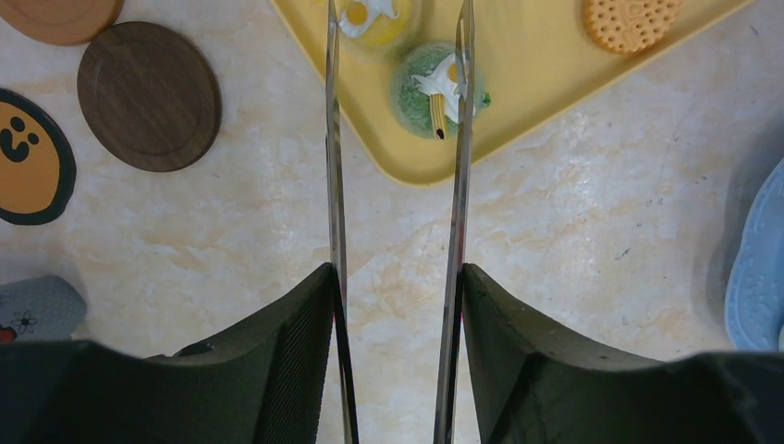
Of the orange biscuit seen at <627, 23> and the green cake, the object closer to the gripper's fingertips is the green cake.
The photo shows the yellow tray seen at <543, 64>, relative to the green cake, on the right.
